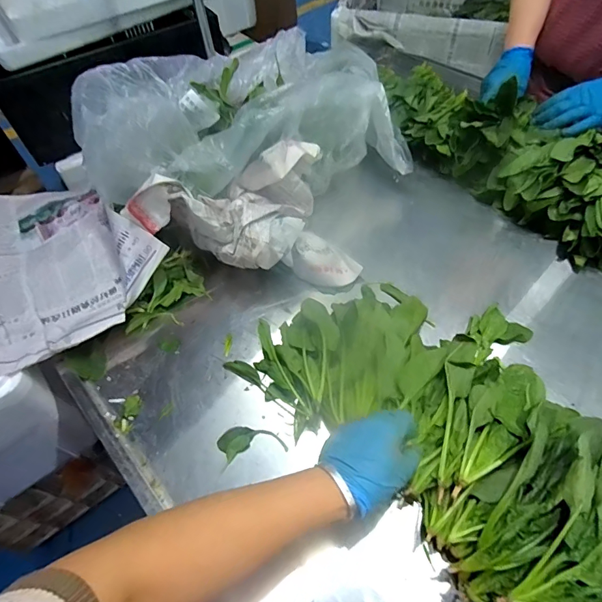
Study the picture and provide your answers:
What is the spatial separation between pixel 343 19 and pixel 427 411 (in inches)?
46.35

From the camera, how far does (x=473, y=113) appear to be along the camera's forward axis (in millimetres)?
755

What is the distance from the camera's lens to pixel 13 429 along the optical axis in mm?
594

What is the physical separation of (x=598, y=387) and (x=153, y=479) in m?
0.594

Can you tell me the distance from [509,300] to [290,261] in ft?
1.131

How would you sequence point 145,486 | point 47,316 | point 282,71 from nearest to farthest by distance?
point 145,486, point 47,316, point 282,71

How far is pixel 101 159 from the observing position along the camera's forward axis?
62.3cm

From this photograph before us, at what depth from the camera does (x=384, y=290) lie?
0.660 meters

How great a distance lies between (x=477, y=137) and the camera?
741 millimetres

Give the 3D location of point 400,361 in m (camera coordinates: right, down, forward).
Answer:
(0.131, 0.079, 0.540)

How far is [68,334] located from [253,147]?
1.280 ft

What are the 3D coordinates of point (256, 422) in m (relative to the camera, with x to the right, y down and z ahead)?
(-0.059, 0.161, 0.545)

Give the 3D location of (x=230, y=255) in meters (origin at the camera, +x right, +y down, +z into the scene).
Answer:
(-0.107, -0.070, 0.623)

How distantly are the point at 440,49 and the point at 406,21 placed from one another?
121 mm

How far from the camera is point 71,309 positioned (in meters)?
0.630

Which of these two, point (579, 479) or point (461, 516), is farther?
point (461, 516)

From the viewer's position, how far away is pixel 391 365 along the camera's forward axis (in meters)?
0.537

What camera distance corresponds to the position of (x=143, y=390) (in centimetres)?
58.3

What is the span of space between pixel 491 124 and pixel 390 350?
1.546 feet

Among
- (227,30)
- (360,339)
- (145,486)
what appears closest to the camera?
(145,486)

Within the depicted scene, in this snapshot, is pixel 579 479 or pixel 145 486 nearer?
pixel 579 479

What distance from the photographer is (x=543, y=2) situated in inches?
31.27

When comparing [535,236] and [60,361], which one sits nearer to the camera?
[60,361]
